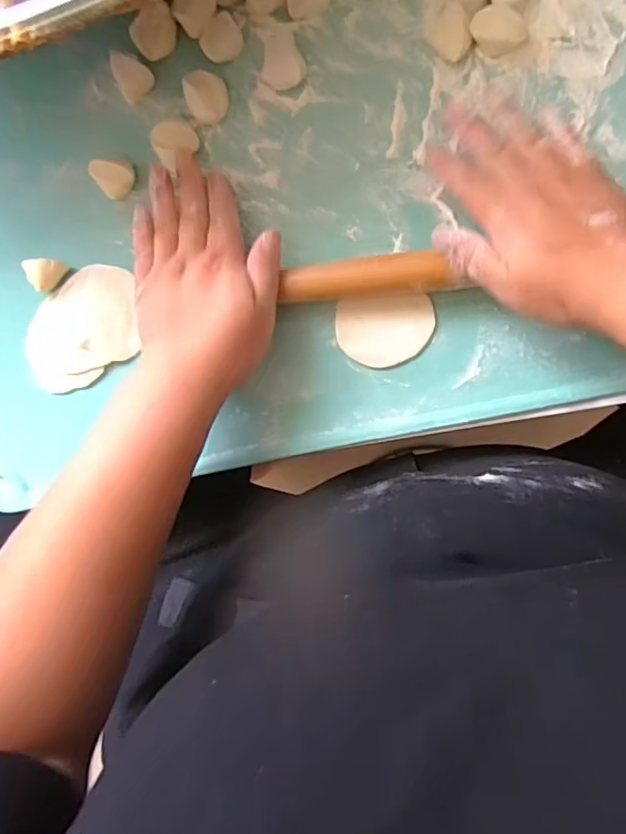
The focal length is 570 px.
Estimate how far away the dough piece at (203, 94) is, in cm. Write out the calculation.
Endpoints: (205, 70), (205, 125)
True size ≈ 3.6 cm
Apparent size = 125 - 70 = 55 px
Distance = focal length × true size / apparent size = 570 × 3.6 / 55 = 37.3 cm
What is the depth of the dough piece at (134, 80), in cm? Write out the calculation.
Endpoints: (111, 52), (140, 100)
True size ≈ 3.8 cm
Apparent size = √((140 - 111)² + (100 - 52)²) = 56 px
Distance = focal length × true size / apparent size = 570 × 3.8 / 56 = 38.7 cm
